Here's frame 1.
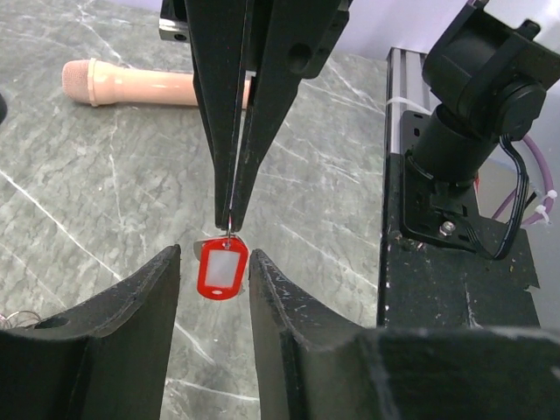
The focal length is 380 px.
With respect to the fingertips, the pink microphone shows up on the left side of the frame.
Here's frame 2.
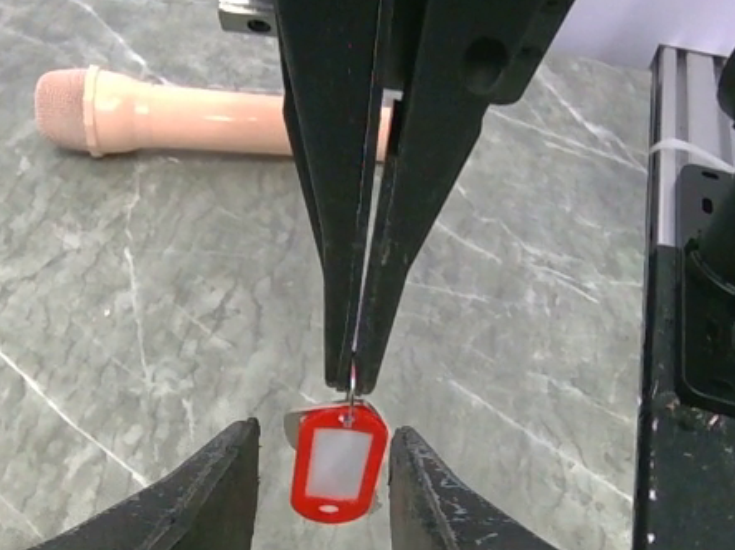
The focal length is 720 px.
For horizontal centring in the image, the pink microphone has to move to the right.
